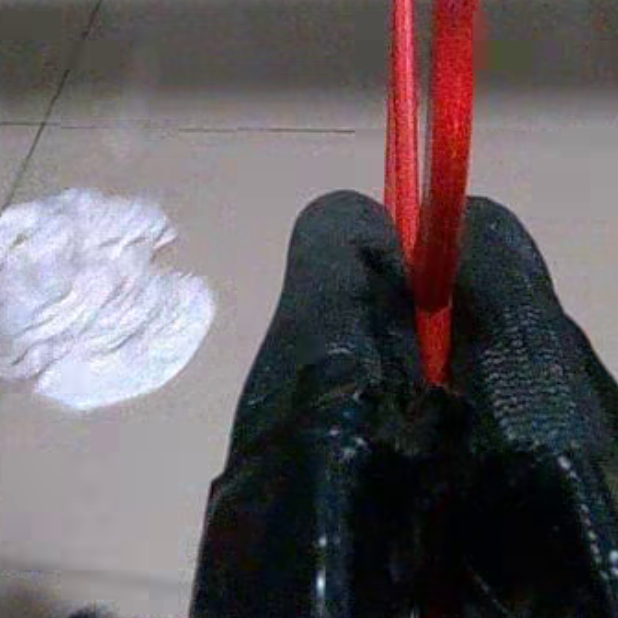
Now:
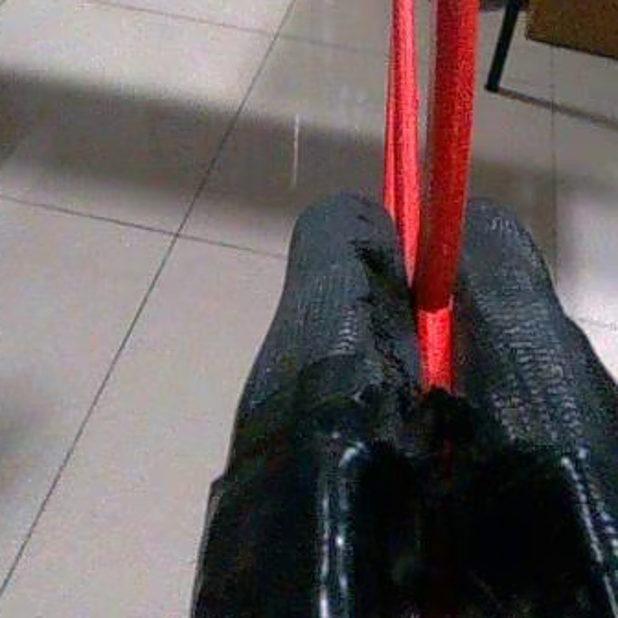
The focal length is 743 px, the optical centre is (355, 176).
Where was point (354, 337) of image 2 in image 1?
on the gripper
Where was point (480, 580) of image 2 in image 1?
on the gripper
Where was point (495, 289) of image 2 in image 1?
on the gripper
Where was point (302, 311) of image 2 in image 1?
on the gripper
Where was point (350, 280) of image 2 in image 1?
on the gripper
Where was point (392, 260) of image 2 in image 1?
on the gripper
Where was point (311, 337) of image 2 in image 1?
on the gripper
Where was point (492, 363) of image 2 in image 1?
on the gripper
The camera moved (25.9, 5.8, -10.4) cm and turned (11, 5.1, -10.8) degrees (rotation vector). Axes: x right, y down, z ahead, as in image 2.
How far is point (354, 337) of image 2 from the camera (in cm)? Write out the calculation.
Same point in image 1: it moves with the camera, so can't triangulate
Depth by eye ≈ 6.3 cm
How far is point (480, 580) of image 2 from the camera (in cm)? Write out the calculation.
Same point in image 1: it moves with the camera, so can't triangulate
Depth by eye ≈ 6.0 cm
